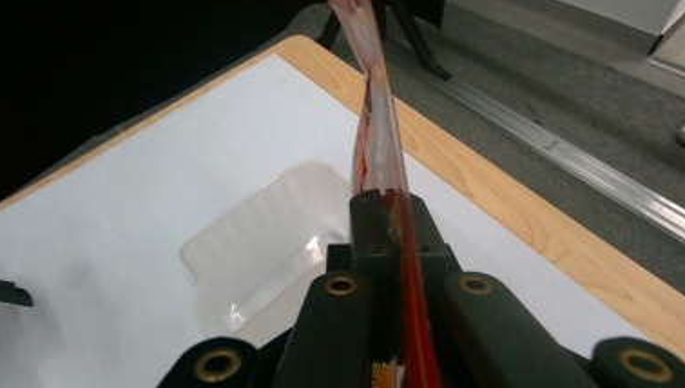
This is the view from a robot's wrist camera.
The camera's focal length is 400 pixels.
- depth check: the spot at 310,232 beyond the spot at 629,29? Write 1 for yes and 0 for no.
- 0
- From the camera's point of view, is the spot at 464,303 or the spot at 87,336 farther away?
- the spot at 87,336
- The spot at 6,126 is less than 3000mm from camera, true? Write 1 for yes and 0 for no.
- 1
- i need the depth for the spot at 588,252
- roughly 348mm
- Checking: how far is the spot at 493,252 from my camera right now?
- roughly 343mm
